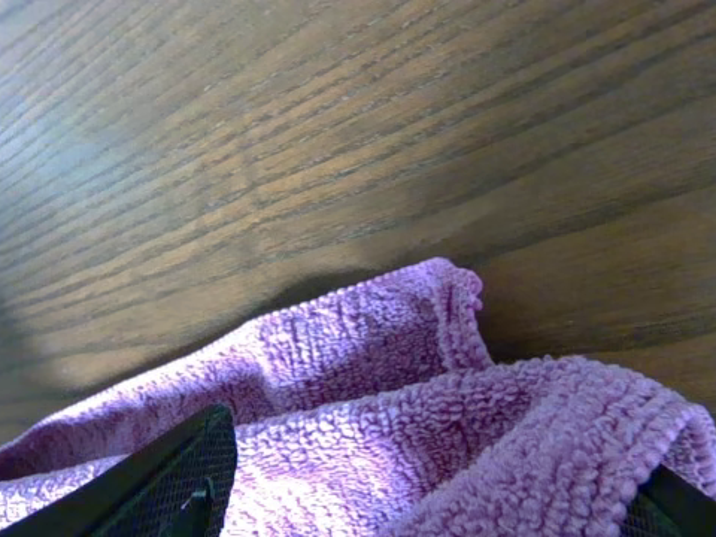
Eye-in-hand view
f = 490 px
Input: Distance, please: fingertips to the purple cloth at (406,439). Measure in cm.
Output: Approximately 3 cm.
